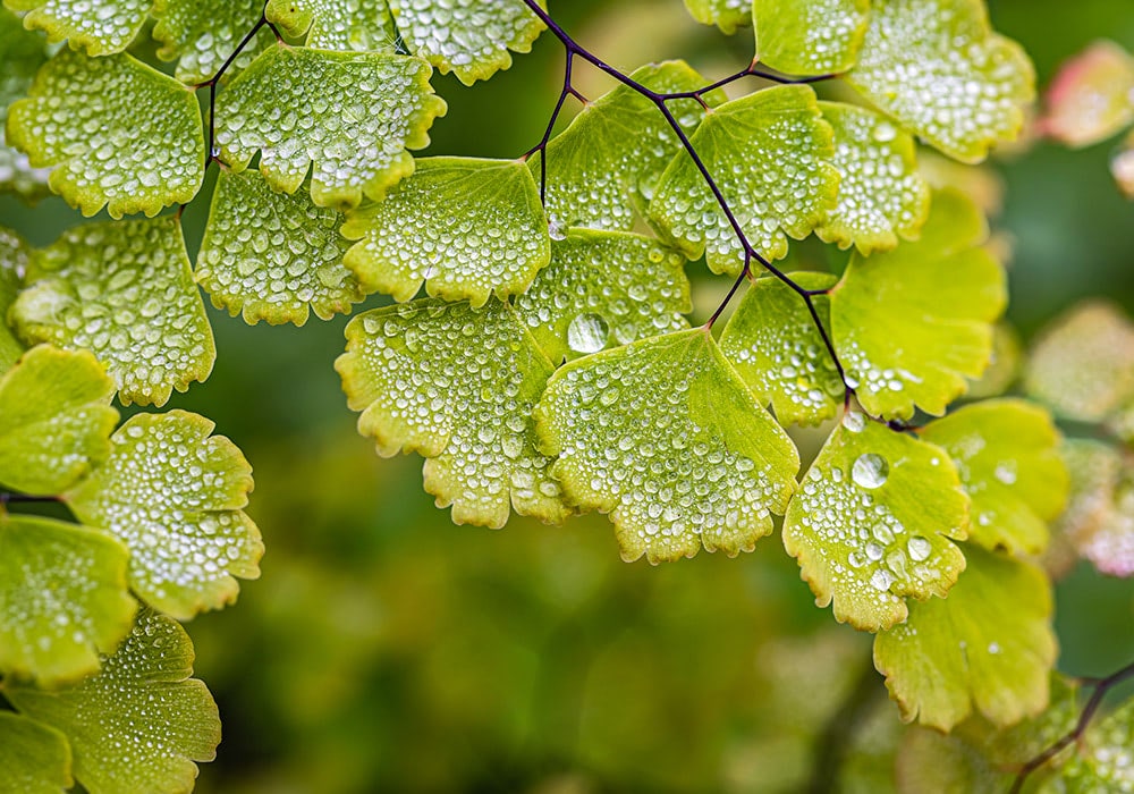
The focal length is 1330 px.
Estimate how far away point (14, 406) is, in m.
0.071
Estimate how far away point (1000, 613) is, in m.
0.082
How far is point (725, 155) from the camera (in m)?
0.077
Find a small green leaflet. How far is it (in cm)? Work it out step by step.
Location: (667, 446)
Endpoints: (553, 378), (780, 514)
Size in pixels = sqrt((780 - 553)**2 + (514 - 378)**2) = 265 px
Physical size ~ 1.5 cm
Depth = focal length * physical size / size in pixels = 1330 * 1.5 / 265 = 7.5 cm
